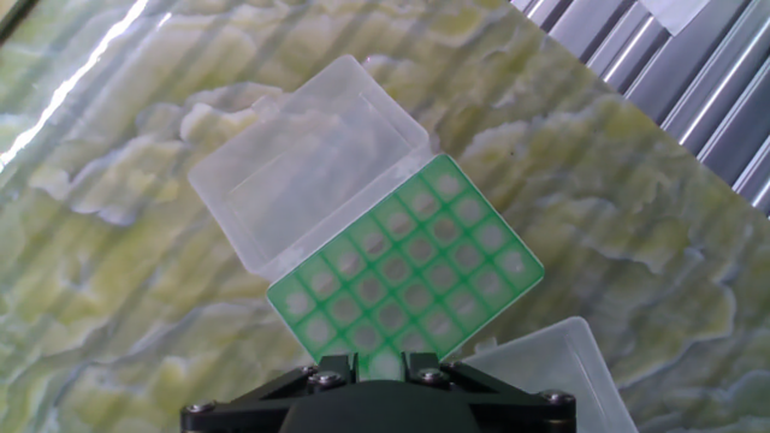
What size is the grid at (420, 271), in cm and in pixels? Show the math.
Physical size ≈ 12.1 cm
Edge pixels: (313, 356), (496, 213)
Size in pixels = √((496 - 313)² + (356 - 213)²) = 232 px
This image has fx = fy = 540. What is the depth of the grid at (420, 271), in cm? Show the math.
Depth = focal length · physical size / size in pixels = 540 · 12.1 / 232 = 28.2 cm
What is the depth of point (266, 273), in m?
0.410
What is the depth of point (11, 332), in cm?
39.6
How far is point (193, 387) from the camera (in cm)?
40.5
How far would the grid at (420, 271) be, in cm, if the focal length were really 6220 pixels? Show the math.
Depth = focal length · physical size / size in pixels = 6220 · 12.1 / 232 = 324.4 cm
